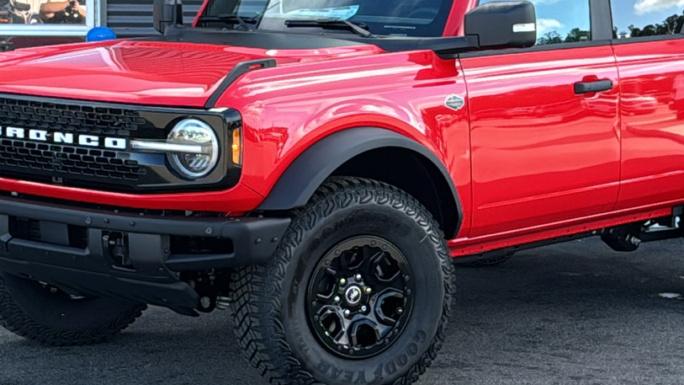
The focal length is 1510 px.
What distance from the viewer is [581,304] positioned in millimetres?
7684

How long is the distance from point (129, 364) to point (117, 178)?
1193mm

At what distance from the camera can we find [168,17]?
7.05 meters

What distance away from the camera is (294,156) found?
5453mm

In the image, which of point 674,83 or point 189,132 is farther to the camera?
point 674,83

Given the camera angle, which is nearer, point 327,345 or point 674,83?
point 327,345

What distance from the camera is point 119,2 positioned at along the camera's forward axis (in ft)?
31.8

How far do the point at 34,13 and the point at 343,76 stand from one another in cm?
463

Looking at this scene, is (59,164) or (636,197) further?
(636,197)

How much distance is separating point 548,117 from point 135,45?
1784mm

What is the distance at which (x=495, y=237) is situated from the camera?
6.48 metres

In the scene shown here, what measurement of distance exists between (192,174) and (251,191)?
213 millimetres

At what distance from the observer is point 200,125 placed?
5260 millimetres

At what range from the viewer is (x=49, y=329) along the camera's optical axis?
6.58 meters

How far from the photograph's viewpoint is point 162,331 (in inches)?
275

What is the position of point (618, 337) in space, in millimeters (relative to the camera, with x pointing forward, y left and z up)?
(6899, -1267, -662)

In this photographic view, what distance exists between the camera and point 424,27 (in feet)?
20.2

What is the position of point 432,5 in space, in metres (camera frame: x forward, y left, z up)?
(6.25, -0.38, 0.78)

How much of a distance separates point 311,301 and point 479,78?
1243mm

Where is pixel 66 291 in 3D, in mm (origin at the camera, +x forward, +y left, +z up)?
(6081, 1100, -395)

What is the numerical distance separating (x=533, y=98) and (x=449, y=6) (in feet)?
1.75
